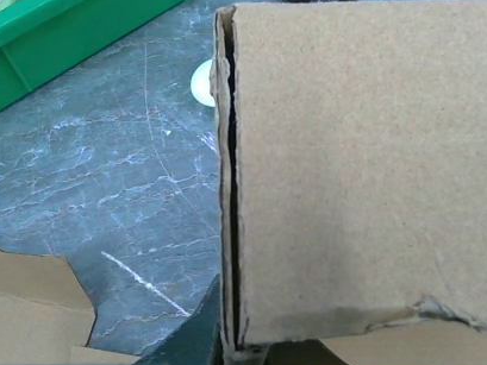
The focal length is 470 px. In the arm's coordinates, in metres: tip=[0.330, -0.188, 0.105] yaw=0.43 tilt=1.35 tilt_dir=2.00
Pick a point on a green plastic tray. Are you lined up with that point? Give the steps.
Green plastic tray: pixel (43, 47)
Going straight down, the gripper lands at: (244, 287)
Gap right in the picture ≈ -0.124 m
Gap up in the picture ≈ 0.174 m
Picture right, in the arm's axes = (cos(yaw), sin(yaw)) = (cos(0.43), sin(0.43)) = (0.909, 0.417)
Picture up, in the arm's axes = (-sin(yaw), cos(yaw)) = (-0.417, 0.909)
Move = gap right × picture right + gap up × picture up = -0.124 × (0.909, 0.417) + 0.174 × (-0.417, 0.909) = (-0.185, 0.106) m
New position = tip + move = (0.330, -0.188) + (-0.185, 0.106) = (0.145, -0.082) m
Length of the move = √((-0.185)² + 0.106²) = 0.213 m
Lined up (within 0.02 m)? 0.213 ≥ 0.02, so no
